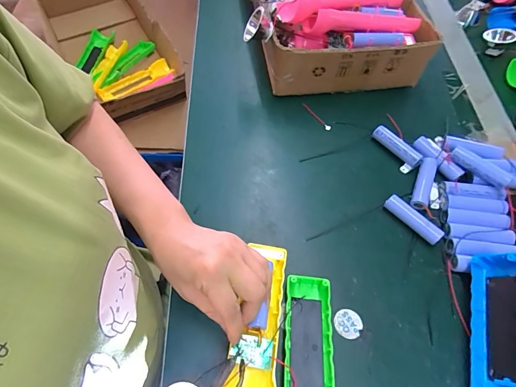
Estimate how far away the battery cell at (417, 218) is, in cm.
37.6
